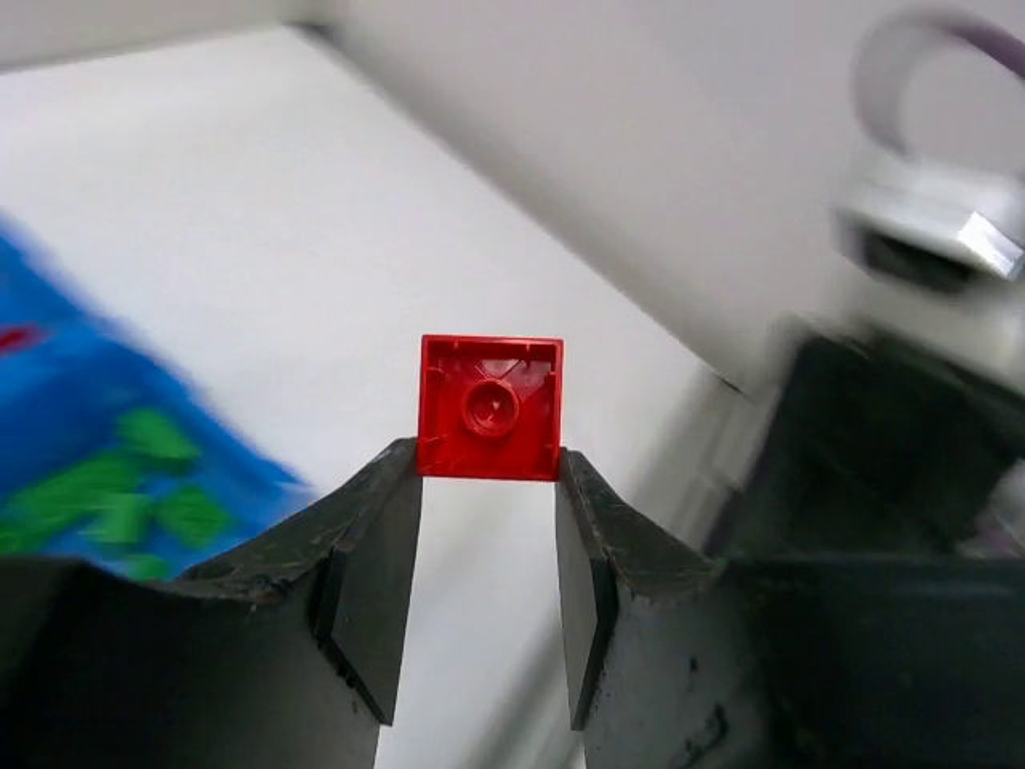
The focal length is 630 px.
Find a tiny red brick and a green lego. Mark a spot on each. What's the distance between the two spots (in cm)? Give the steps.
Tiny red brick: at (489, 388), depth ≈ 14.0 cm
Green lego: at (151, 436), depth ≈ 41.8 cm
Difference in the image plane ≈ 23.9 cm
Depth difference = 41.8 − 14.0 = 27.8 cm
Straight-line distance = √(difference in the image plane² + depth difference²) = √(23.9² + 27.8²) = 36.7 cm
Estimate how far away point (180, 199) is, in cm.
56.5
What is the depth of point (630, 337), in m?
0.713
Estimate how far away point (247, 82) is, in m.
0.692
